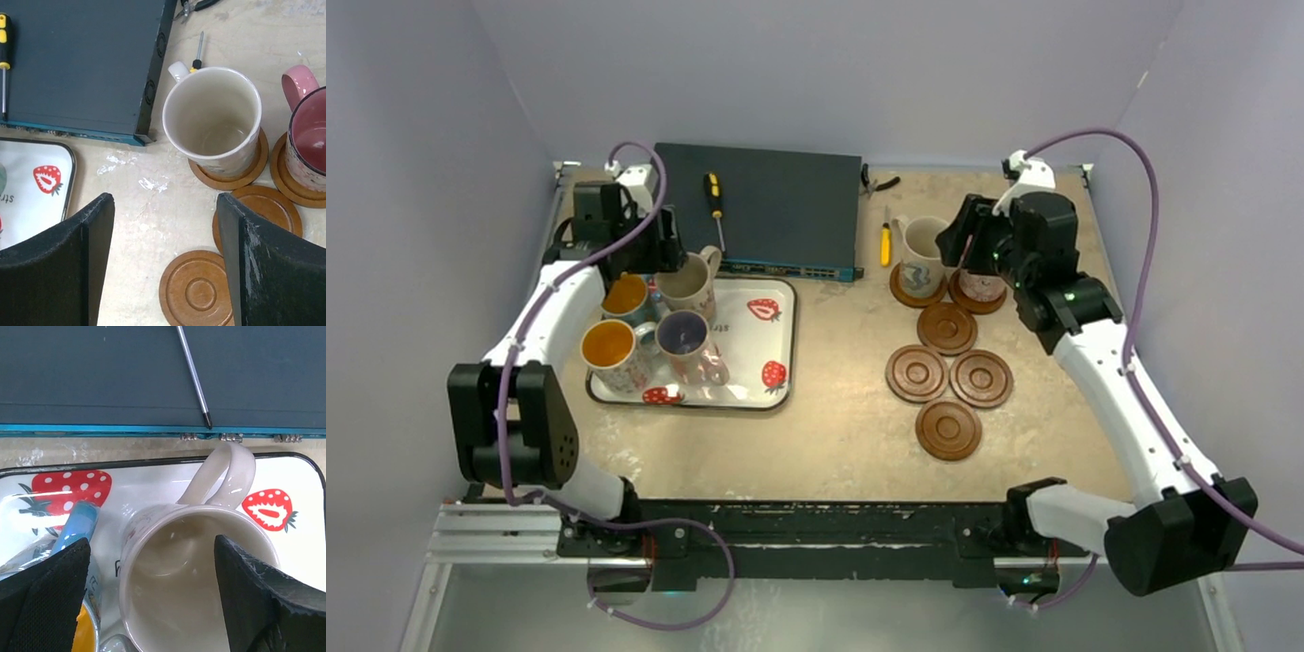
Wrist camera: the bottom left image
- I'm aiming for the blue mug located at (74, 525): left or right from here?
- Left, that's it.
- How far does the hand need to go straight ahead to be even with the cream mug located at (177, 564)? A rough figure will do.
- About 6 cm, forward only.
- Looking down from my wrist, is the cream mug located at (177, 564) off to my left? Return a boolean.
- False
